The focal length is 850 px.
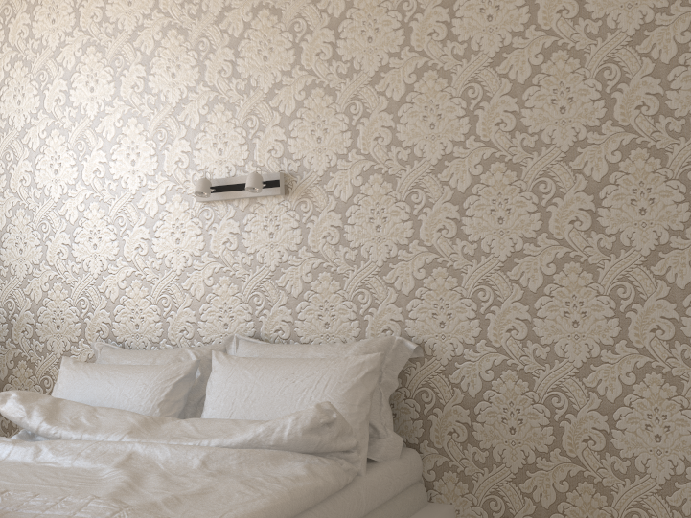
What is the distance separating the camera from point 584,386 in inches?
89.9

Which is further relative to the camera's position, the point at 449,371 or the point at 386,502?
the point at 449,371

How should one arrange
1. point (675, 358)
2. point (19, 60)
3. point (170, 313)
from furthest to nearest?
point (19, 60)
point (170, 313)
point (675, 358)

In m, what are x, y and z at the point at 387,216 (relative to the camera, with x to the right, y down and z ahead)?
(0.13, -0.13, 2.52)

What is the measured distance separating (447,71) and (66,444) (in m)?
1.47

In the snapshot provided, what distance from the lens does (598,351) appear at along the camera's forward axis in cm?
227

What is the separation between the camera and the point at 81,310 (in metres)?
3.04

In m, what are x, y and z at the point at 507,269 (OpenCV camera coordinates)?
(0.45, 0.03, 2.37)

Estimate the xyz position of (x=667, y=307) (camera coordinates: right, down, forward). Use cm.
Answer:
(82, 12, 219)

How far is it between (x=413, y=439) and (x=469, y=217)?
66cm

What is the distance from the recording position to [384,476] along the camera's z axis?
2240 mm

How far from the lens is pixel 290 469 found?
1.96 metres

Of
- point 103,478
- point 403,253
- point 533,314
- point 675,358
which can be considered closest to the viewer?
point 103,478

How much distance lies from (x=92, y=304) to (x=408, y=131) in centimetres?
133

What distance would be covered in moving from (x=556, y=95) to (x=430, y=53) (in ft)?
1.29

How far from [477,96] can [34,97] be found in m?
1.74

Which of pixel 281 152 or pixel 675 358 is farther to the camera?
pixel 281 152

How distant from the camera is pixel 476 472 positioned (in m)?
2.41

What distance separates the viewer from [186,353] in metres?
2.69

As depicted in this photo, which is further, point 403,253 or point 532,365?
point 403,253

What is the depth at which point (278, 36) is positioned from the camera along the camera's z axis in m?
2.69

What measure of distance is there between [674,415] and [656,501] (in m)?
0.22

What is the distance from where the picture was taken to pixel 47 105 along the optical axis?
3.13 meters
